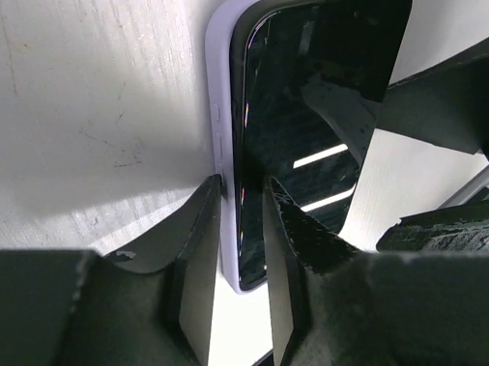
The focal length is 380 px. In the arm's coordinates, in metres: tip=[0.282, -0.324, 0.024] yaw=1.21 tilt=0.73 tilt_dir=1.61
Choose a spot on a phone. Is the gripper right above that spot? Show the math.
Phone: at (302, 52)
Spot straight below the gripper: (240, 184)
Offset right in the picture ≈ 0.015 m
Offset up in the picture ≈ 0.055 m
Picture right, in the arm's axes = (cos(yaw), sin(yaw)) = (cos(1.21), sin(1.21)) = (0.353, 0.936)
Picture up, in the arm's axes = (-sin(yaw), cos(yaw)) = (-0.936, 0.353)
Move = offset right · picture right + offset up · picture up = 0.015 · (0.353, 0.936) + 0.055 · (-0.936, 0.353) = (-0.046, 0.033) m
Goal = tip + move = (0.282, -0.324) + (-0.046, 0.033) = (0.236, -0.291) m
Length of the move = √((-0.046)² + 0.033²) = 0.057 m
Lined up (within 0.02 m)? 0.057 ≥ 0.02, so no
